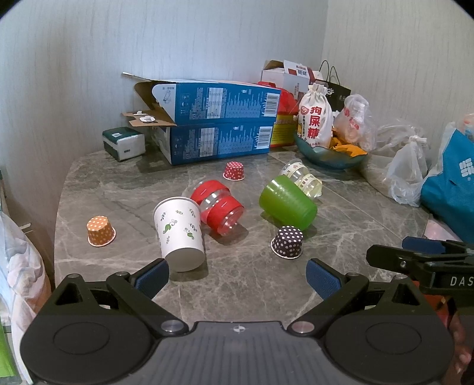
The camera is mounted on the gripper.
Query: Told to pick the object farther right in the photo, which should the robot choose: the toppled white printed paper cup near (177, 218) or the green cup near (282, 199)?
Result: the green cup
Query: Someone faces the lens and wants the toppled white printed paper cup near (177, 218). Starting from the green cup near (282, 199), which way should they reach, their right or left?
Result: right
